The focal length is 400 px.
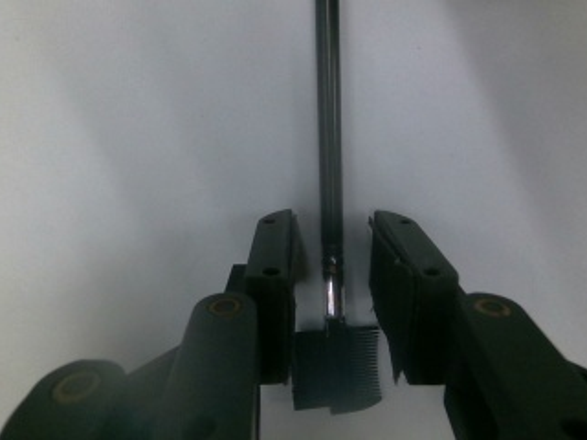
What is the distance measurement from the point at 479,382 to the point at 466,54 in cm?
7.9

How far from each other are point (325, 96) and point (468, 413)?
0.247 ft

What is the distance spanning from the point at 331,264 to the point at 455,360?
0.150 ft

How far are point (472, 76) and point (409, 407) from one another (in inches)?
3.67

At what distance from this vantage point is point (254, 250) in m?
0.079

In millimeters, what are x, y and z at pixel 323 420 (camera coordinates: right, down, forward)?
(9, 60, 118)

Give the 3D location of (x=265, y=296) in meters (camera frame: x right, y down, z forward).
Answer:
(-0.005, 0.014, 0.072)

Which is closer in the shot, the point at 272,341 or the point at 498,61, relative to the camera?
the point at 272,341

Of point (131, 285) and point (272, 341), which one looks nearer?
point (272, 341)

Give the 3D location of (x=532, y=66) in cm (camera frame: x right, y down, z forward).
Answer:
(6.0, -3.8, 9.8)

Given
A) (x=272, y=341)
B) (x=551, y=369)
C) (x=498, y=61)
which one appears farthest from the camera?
(x=498, y=61)

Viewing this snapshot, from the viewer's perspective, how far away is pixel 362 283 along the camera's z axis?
109mm

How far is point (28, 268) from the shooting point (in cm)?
11.5

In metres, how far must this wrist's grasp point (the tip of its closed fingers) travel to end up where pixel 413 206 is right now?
0.025

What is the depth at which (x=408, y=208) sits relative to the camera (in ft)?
0.346

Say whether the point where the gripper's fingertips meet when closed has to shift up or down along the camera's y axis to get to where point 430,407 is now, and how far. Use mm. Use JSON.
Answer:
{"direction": "down", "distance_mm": 49}

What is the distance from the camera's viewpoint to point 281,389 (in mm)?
117

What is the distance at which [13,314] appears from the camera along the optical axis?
0.118 meters

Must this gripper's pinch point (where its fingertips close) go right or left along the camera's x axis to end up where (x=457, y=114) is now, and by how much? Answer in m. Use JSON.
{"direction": "right", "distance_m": 0.032}

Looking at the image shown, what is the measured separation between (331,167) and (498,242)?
0.049m

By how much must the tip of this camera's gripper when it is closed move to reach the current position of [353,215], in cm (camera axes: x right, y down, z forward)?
(0.6, -0.7, -0.6)

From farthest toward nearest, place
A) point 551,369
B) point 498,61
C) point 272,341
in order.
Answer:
point 498,61 → point 272,341 → point 551,369

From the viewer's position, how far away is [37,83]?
10.6 cm

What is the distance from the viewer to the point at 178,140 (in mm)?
106

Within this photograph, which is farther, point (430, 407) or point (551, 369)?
point (430, 407)

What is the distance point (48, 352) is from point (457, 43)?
14.4 centimetres

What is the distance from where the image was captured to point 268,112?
10.4 cm
